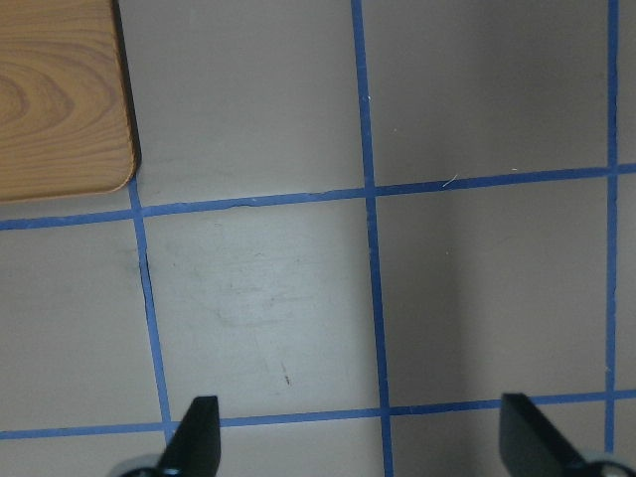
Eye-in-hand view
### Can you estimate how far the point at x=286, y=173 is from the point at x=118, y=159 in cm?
The actual distance between the point at x=118, y=159 and the point at x=286, y=173 is close to 17.0 cm.

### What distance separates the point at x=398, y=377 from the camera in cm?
Relative to the camera, the point at x=398, y=377 sits at a depth of 49.4 cm.

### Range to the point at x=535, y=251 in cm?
The point at x=535, y=251 has a depth from the camera of 47.0 cm.

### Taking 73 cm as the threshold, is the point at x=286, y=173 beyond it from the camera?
no

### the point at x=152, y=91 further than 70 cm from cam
no

